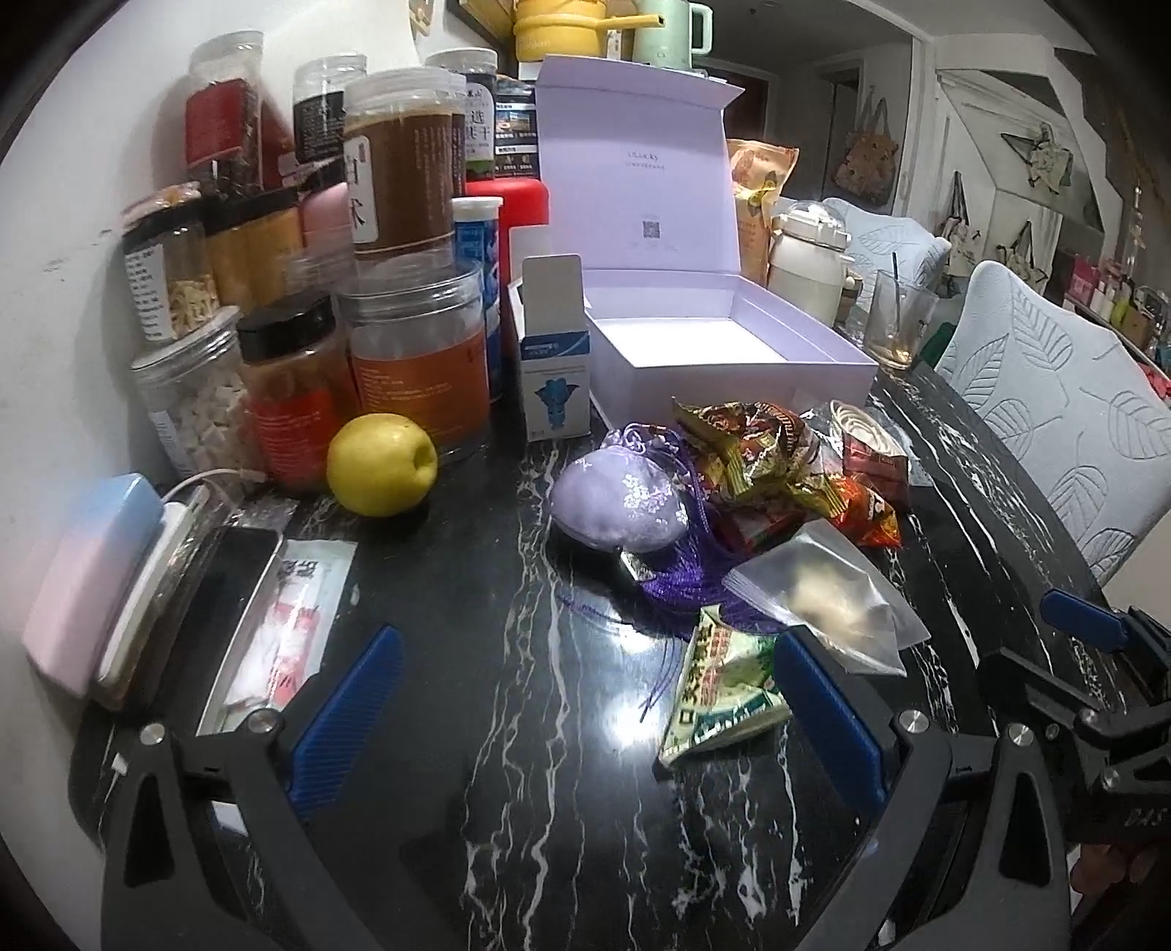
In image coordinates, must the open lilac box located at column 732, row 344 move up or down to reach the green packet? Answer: Down
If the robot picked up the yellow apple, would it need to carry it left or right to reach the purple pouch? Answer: Right
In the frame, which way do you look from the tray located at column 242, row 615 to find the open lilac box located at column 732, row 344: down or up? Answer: Up
